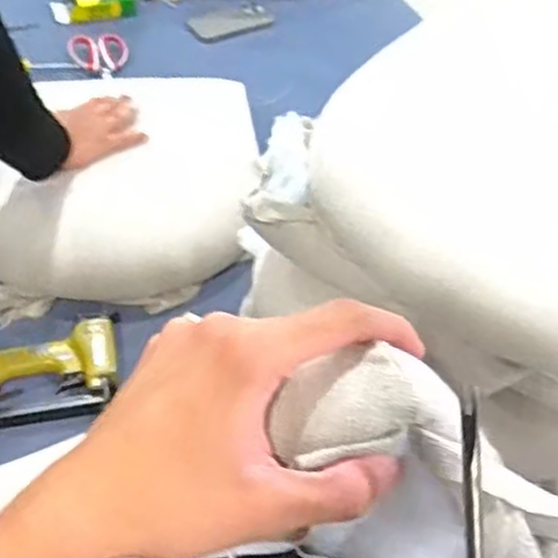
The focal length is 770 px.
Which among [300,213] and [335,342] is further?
[300,213]

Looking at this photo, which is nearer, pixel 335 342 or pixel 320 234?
pixel 335 342

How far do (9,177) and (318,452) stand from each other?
2.840 ft

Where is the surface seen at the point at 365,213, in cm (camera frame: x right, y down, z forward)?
(7.2, -5.4, 68.6)

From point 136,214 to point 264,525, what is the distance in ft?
2.563

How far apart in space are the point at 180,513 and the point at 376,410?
0.080 metres

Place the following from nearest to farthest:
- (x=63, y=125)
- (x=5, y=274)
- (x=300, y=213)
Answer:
(x=300, y=213) < (x=5, y=274) < (x=63, y=125)

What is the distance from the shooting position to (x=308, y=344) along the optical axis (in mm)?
288

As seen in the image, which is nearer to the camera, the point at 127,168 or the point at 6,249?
the point at 6,249

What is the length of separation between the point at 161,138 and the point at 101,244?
222 mm

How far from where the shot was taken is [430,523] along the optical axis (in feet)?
0.955

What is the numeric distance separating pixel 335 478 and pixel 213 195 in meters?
0.794

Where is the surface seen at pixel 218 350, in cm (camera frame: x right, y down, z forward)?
(-2.2, 2.6, 28.2)

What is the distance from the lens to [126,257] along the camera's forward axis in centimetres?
97.5

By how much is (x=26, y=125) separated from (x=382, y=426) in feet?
2.703

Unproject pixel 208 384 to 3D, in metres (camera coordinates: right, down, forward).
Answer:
(-0.025, 0.038, 0.275)

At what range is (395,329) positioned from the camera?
1.019 feet

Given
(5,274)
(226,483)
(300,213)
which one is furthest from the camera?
(5,274)

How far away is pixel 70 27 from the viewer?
1425 millimetres

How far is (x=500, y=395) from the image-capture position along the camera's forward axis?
68.7 centimetres

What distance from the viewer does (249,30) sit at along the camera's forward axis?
4.988ft

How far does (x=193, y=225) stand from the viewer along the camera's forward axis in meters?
1.007

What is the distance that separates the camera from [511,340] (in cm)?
62.8
